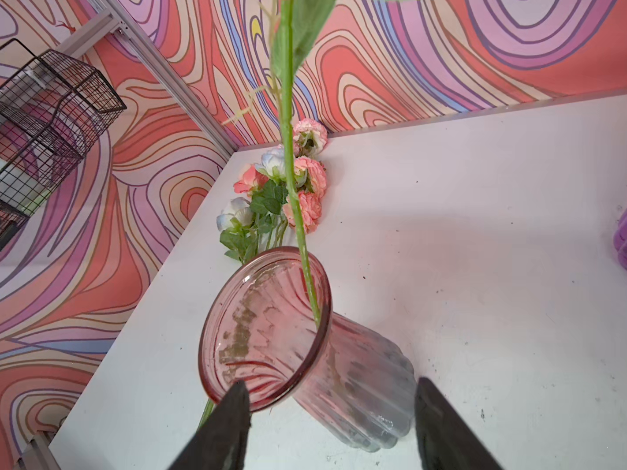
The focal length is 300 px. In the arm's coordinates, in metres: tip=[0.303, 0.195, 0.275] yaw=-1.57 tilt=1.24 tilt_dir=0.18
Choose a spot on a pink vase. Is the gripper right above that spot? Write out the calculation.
Pink vase: at (344, 372)
Where the gripper would land: (451, 466)
Offset right in the picture: about -0.039 m
Offset up in the picture: about 0.042 m
Picture right, in the arm's axes = (cos(yaw), sin(yaw)) = (cos(-1.57), sin(-1.57)) = (0.001, -1.000)
Picture up, in the arm's axes = (-sin(yaw), cos(yaw)) = (1.000, 0.001)
Move = offset right * picture right + offset up * picture up = -0.039 * (0.001, -1.000) + 0.042 * (1.000, 0.001) = (0.042, 0.039) m
New position = tip + move = (0.303, 0.195) + (0.042, 0.039) = (0.345, 0.234) m
Distance to move = sqrt(0.042^2 + 0.039^2) = 0.057 m
Lined up (within 0.02 m)? 0.057 >= 0.02, so no
